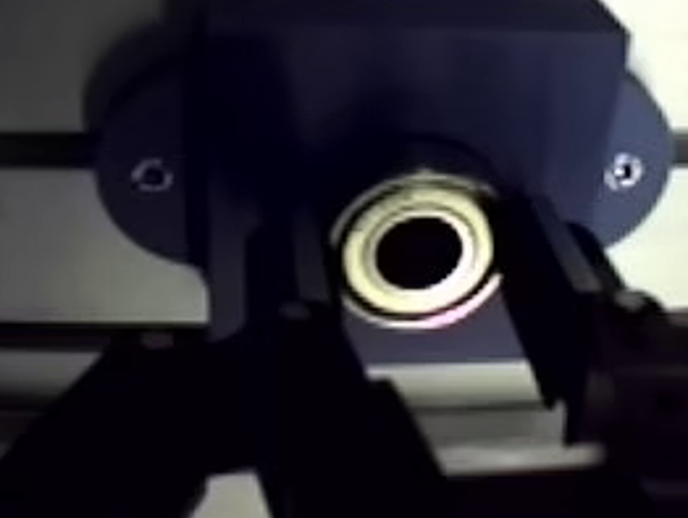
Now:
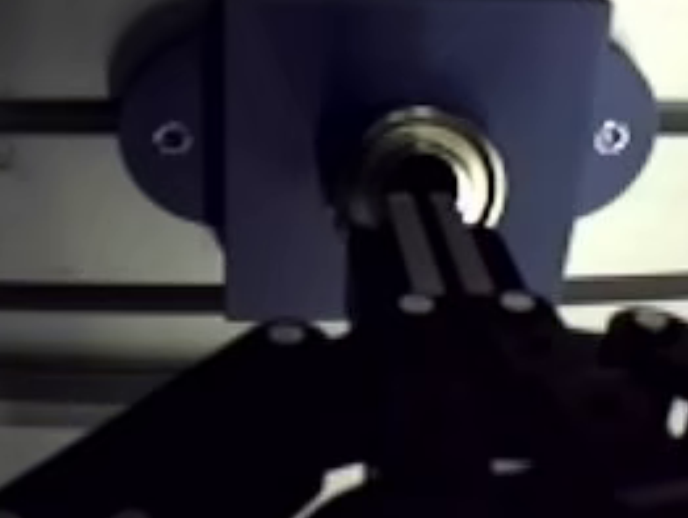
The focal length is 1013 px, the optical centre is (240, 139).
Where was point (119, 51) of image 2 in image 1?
[95, 82]
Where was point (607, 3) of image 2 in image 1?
[624, 31]
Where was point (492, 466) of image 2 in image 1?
on the gripper
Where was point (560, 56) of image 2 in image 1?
[573, 87]
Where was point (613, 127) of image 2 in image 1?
[625, 162]
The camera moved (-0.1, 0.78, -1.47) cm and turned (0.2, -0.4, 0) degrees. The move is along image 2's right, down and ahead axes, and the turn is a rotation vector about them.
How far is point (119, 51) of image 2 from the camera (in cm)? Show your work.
Same point in image 1: (95, 82)
Lens distortion: small
Corrected for the turn = (95, 82) rotated by (-0.2, 0.4, 0) degrees = (102, 86)
Parallax in y = 86 − 51 = 35 px
Pixels from centre = 86 − 139 = -53 px
Depth = (focal length × move down − pixels from centre × move ahead) ÷ parallax = (1013 × 0.78 − (-53) × (-1.47)) ÷ 35 = (790.14 − 77.91) ÷ 35 = 712.23 ÷ 35 = 20.3 cm
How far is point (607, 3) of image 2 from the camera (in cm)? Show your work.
Same point in image 1: (624, 31)
Lens distortion: too large to triangulate
Depth by eye ≈ 18.3 cm
